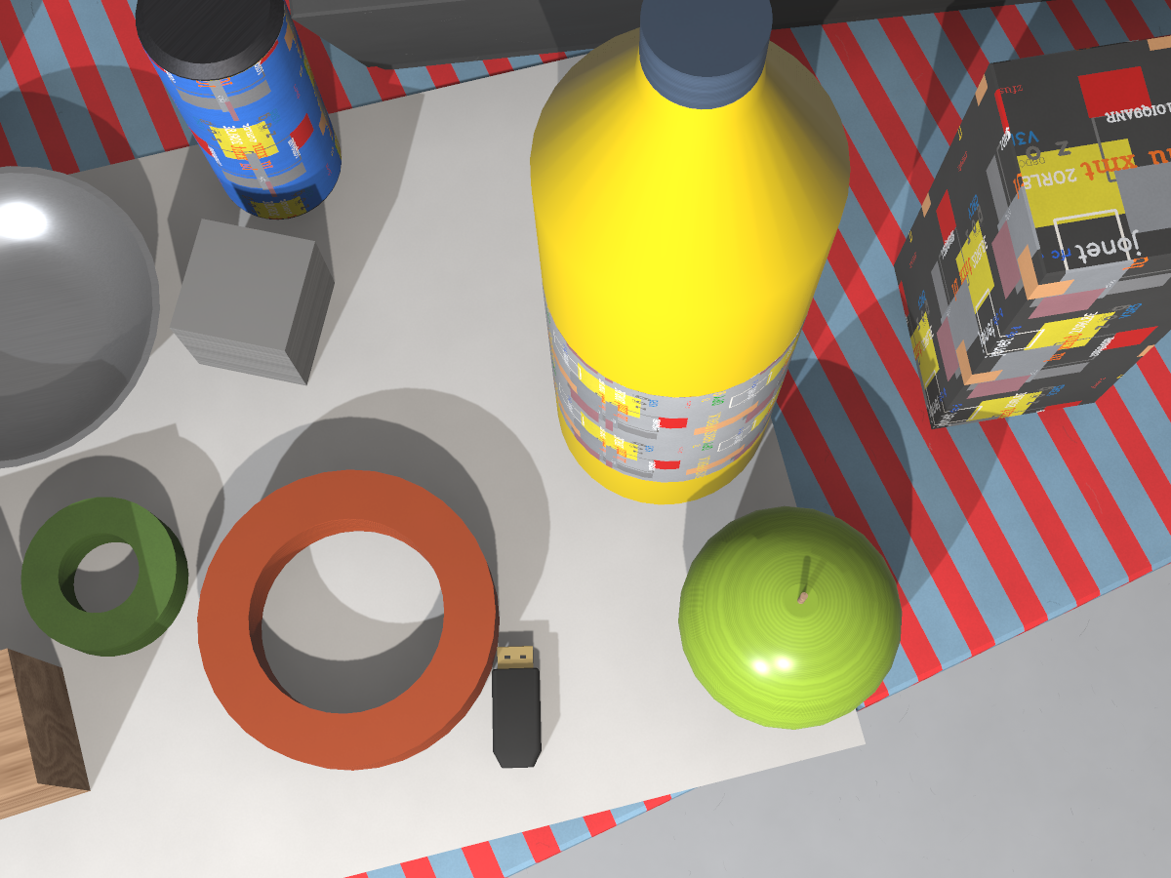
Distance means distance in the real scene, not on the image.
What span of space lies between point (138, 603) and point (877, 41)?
1.301 feet

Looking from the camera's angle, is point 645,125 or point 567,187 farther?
point 567,187

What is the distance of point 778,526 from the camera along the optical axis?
579mm

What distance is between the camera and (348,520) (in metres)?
0.629

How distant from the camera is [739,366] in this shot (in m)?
0.481

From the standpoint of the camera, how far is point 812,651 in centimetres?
56.0

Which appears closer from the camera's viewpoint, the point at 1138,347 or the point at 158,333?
the point at 1138,347

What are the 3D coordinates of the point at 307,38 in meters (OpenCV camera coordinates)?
(-0.124, -0.178, 0.709)

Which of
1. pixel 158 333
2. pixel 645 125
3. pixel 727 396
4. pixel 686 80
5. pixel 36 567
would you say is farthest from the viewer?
pixel 158 333

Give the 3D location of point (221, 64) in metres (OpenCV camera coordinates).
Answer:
(-0.128, -0.131, 0.557)

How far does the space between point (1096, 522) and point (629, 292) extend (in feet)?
1.003

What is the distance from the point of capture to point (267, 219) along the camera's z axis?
681 mm

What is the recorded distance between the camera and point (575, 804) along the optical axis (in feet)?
2.034

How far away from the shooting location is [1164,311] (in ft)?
1.788

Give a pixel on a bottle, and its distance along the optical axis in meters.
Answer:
(681,241), 0.407 meters

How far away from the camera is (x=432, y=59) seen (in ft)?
2.277

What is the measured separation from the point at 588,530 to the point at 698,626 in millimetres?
86

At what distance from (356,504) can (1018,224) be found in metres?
0.275
